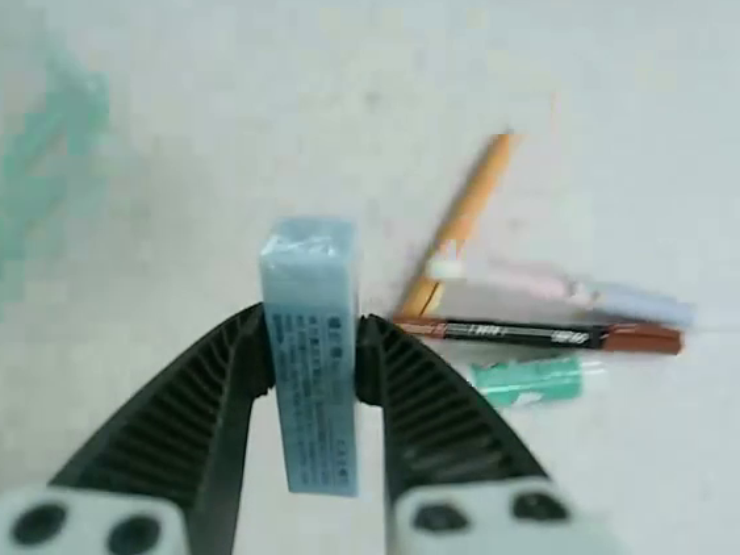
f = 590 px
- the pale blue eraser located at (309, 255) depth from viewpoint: 0.117 m.
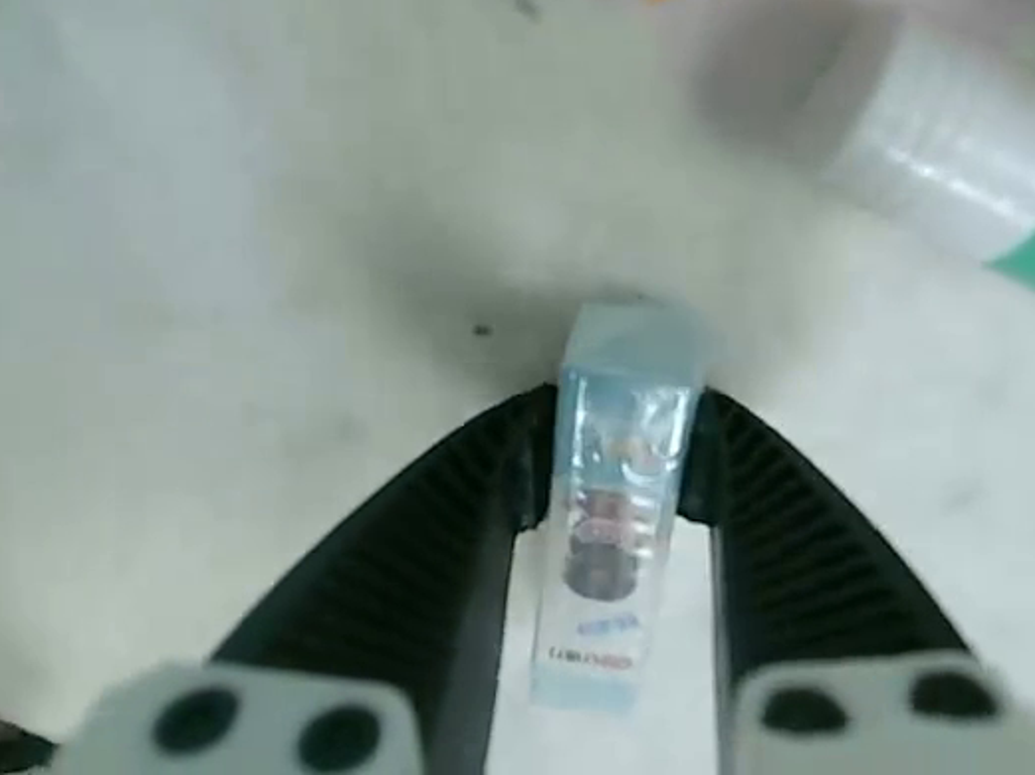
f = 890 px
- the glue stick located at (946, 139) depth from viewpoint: 0.089 m.
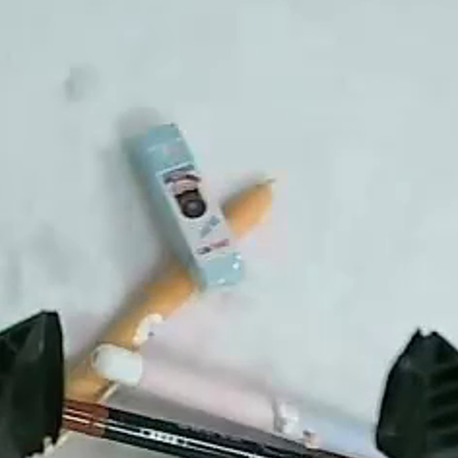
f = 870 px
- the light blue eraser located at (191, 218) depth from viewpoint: 0.287 m.
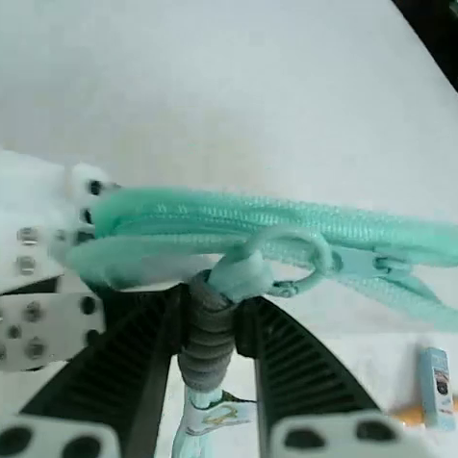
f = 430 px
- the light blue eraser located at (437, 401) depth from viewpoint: 0.322 m.
